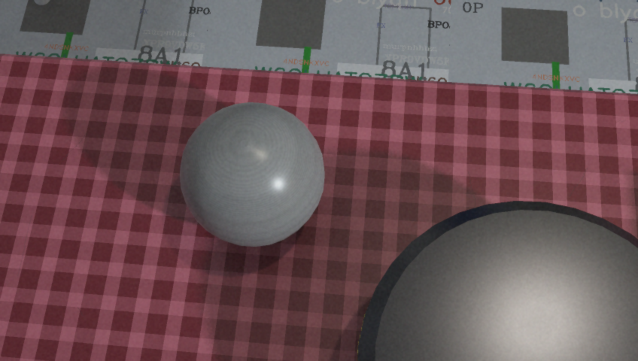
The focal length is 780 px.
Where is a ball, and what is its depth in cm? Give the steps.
Position in the image: (252, 174)
Endpoints: (201, 123), (303, 225)
Size in the image = √((303 - 201)² + (225 - 123)²) = 144 px
Actual size ≈ 3.8 cm
Distance = focal length × actual size / size in the image = 780 × 3.8 / 144 = 20.6 cm
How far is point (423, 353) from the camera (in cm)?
18.2
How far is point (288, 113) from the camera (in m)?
0.21
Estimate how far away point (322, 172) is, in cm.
21.3
